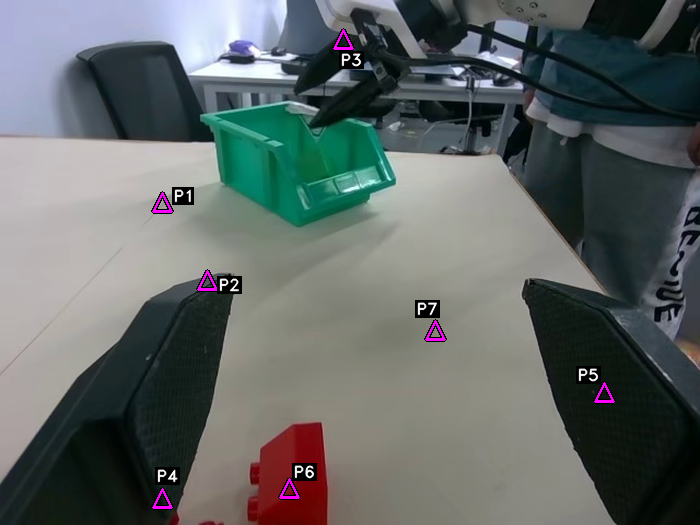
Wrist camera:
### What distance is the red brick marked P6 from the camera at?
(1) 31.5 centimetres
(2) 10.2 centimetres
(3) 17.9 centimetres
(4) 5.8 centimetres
(3) 17.9 centimetres

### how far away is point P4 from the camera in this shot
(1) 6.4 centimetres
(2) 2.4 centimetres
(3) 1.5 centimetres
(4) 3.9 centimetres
(1) 6.4 centimetres

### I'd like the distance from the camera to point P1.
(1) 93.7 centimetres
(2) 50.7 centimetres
(2) 50.7 centimetres

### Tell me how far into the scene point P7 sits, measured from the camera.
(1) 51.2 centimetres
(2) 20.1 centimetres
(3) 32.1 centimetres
(3) 32.1 centimetres

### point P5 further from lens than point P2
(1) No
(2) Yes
(1) No

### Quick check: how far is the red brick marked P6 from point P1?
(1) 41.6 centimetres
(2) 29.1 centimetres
(1) 41.6 centimetres

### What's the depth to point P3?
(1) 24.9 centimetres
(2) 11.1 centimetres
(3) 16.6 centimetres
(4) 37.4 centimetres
(4) 37.4 centimetres

